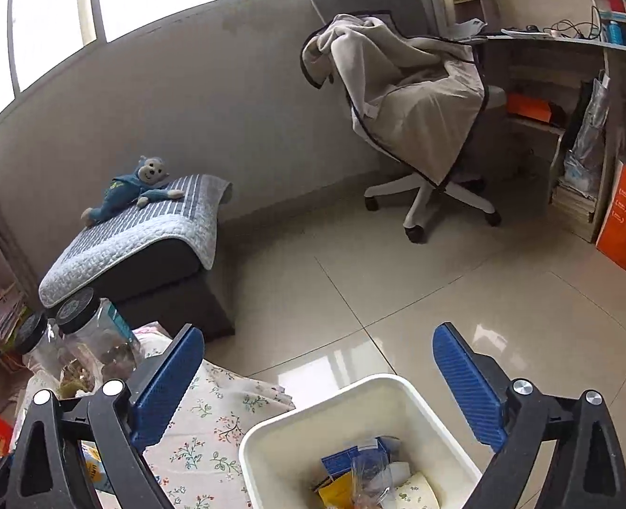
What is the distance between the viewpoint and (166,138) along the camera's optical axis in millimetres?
1022

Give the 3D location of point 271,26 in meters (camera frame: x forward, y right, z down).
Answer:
(0.929, -0.178, -0.943)

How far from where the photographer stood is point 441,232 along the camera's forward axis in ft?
3.243

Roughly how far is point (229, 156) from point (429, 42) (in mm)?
906

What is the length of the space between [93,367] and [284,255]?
81.8 centimetres

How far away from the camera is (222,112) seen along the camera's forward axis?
1051mm

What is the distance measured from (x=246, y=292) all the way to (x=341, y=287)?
1.076ft

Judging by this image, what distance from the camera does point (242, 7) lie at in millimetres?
849

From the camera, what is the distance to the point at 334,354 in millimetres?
695

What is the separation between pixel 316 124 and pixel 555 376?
1.260 metres

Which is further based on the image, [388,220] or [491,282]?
[388,220]

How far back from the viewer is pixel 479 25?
88.0cm

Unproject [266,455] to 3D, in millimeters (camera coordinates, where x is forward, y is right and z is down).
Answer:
(311, -62, 263)

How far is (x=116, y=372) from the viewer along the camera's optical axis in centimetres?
38.3

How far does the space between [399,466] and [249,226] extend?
1.142m

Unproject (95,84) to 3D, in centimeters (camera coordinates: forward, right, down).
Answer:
(79.0, -90.1, -68.8)

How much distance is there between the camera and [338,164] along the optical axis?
132.4cm

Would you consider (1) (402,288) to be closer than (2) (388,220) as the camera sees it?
Yes

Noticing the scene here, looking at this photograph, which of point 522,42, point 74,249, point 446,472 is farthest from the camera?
point 522,42

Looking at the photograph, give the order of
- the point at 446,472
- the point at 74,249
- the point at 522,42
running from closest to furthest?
the point at 446,472 → the point at 74,249 → the point at 522,42

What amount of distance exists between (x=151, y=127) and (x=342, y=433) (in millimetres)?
1211

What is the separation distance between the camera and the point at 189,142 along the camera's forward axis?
1064 millimetres

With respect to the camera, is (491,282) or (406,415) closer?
(406,415)
